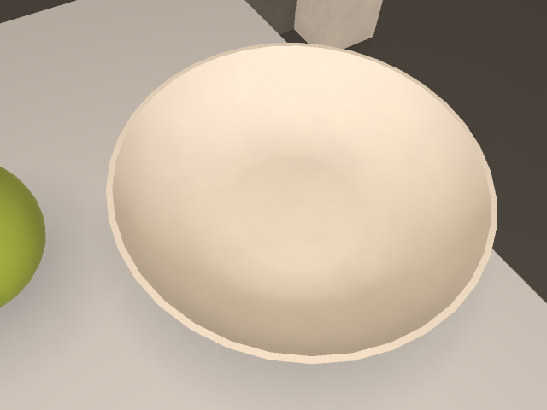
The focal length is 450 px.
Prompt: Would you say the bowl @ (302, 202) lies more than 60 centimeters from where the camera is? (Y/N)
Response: N

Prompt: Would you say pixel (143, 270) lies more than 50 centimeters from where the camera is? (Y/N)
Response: N

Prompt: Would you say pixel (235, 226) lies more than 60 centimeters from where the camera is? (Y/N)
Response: N

